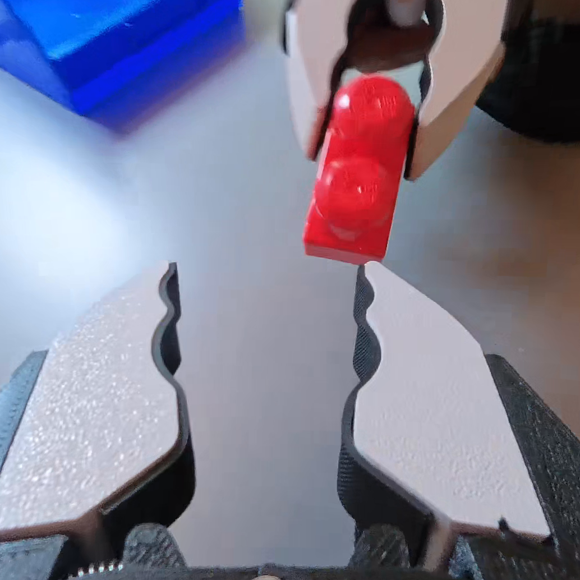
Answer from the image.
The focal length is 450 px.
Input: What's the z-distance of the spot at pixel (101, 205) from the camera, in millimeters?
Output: Roughly 288 millimeters.
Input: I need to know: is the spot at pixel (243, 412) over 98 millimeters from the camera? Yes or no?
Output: yes
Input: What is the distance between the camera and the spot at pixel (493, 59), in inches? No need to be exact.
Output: Estimated at 7 inches.
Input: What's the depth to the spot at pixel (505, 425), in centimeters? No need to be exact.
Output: 8 centimeters from the camera.
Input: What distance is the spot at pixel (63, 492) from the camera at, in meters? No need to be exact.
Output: 0.06 meters.
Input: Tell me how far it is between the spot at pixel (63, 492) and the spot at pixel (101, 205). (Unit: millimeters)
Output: 256 millimeters
